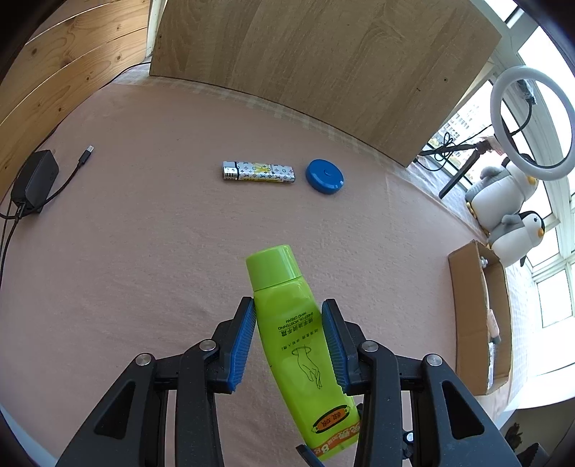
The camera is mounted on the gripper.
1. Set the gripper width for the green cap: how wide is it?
1.1 in
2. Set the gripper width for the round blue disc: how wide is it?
2.1 in
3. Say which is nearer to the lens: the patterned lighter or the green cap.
The green cap
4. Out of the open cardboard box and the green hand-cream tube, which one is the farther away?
The open cardboard box
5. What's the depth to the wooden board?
10.8 in
